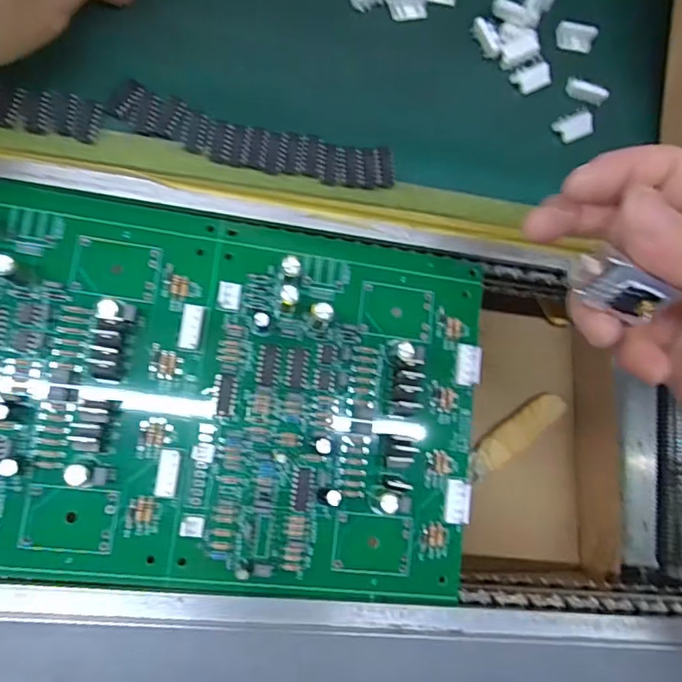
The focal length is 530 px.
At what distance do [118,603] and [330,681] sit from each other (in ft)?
0.305

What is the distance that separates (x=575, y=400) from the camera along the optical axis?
37.0cm

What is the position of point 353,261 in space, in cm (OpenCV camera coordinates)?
(0.6, -3.9, 25.8)

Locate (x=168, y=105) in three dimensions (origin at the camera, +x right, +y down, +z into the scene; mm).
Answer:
(-77, -104, 234)

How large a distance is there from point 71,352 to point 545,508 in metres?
0.308

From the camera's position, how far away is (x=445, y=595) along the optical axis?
9.65 inches

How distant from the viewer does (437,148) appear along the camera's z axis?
0.938 feet

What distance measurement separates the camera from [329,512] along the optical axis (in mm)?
239

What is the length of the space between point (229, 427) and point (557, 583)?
199 mm

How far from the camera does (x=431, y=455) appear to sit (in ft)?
0.825

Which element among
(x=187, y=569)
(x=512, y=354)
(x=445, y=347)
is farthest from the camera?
(x=512, y=354)

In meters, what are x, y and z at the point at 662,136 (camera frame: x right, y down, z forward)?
(0.170, -0.108, 0.279)

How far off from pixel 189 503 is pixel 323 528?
0.060 m

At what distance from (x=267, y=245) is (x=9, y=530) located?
0.164m

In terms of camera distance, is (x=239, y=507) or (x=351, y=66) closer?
(x=239, y=507)

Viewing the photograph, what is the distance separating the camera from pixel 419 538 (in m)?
0.244

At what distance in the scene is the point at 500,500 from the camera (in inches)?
14.18

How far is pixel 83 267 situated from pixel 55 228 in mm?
22

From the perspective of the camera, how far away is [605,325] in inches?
7.38

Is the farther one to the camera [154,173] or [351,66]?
[351,66]

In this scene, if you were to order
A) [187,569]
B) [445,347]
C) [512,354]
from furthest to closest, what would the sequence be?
[512,354] → [445,347] → [187,569]

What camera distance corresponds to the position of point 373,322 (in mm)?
255

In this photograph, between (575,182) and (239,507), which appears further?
(239,507)
